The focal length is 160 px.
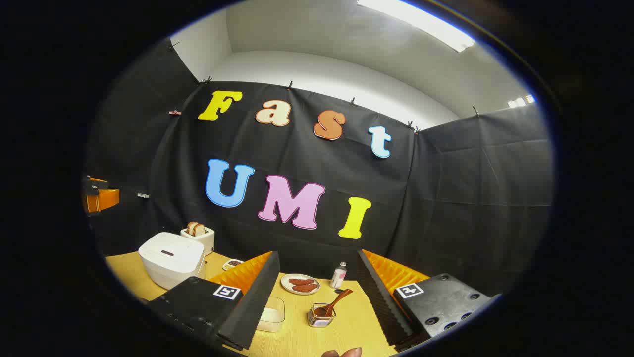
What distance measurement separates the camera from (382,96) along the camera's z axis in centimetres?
159.2

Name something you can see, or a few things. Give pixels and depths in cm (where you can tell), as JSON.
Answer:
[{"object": "rice cooker", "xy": [171, 259]}, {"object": "plate", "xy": [299, 283], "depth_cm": 64.2}, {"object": "clear container", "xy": [271, 313]}, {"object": "bottle", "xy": [338, 275], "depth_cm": 66.2}, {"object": "chopstick holder", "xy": [321, 316]}, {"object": "toaster", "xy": [199, 235], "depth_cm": 61.7}]

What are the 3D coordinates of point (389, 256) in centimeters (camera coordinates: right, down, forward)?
(50.1, 59.6, 93.1)

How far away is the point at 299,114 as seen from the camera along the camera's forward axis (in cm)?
101.3

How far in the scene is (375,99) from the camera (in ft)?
5.075

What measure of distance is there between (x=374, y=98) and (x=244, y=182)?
1.685m

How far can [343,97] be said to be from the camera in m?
1.272

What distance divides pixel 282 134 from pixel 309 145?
19.4cm

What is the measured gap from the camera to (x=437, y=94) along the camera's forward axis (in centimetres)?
167.1

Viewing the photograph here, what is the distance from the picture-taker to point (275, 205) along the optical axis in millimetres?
908

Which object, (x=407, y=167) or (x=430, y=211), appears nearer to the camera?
(x=430, y=211)

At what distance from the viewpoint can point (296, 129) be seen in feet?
3.242

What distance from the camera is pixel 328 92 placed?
4.421 feet

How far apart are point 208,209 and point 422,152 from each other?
64.11 inches

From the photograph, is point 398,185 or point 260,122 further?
point 398,185

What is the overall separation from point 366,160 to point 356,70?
1.585 meters

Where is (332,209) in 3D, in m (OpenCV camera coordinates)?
(0.087, 0.194, 0.957)
